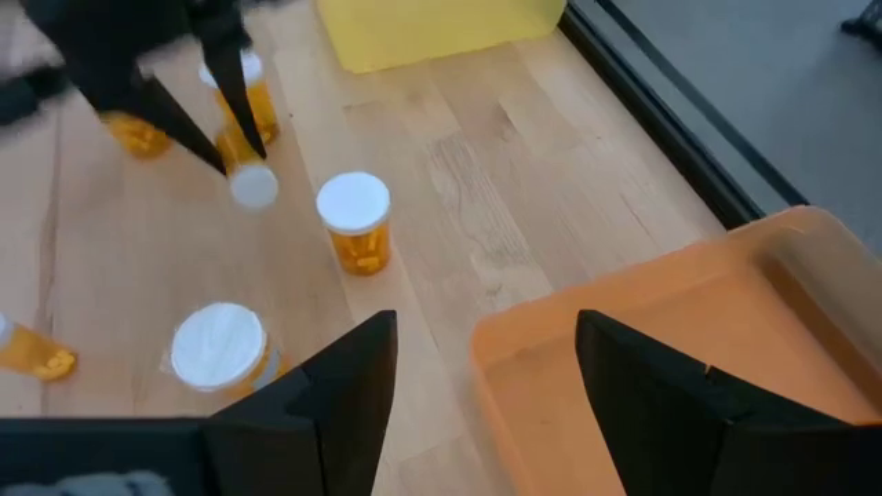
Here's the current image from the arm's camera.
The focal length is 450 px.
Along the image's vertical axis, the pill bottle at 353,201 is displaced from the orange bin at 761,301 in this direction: up.
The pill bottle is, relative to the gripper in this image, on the left.
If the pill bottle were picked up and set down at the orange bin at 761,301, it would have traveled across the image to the right.
